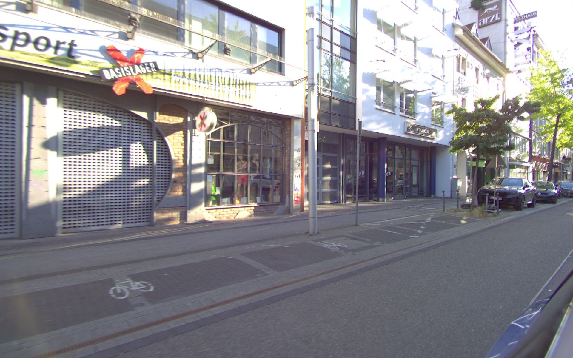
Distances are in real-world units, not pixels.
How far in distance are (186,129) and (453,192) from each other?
19.5 meters

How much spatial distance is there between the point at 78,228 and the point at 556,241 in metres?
11.6

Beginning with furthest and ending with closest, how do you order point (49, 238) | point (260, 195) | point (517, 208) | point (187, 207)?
point (517, 208), point (260, 195), point (187, 207), point (49, 238)

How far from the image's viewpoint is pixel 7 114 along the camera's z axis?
21.4 feet

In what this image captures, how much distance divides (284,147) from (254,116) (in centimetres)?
166

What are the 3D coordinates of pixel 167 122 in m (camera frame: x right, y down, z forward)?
(-3.38, -1.49, 8.66)

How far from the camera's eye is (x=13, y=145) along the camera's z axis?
664 cm

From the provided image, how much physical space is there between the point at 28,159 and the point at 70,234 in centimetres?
186

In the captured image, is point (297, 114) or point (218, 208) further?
point (297, 114)

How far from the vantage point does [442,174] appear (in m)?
21.5

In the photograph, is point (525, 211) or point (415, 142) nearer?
point (525, 211)

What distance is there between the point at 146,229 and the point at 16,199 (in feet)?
9.18

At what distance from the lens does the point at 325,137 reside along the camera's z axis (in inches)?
577

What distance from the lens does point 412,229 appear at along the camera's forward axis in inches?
345

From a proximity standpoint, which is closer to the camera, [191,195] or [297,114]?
[191,195]

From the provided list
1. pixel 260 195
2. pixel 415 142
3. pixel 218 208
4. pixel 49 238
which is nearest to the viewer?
pixel 49 238

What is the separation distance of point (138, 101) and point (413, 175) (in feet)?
68.1

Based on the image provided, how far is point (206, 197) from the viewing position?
30.9ft

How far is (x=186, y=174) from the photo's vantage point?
354 inches

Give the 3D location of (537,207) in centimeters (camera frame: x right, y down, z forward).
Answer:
(1377, 165, 1601)

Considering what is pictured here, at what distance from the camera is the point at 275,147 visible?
12.0 m

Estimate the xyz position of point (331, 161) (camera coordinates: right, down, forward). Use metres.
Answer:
(2.48, -0.69, 15.09)

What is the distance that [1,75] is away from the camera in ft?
21.0
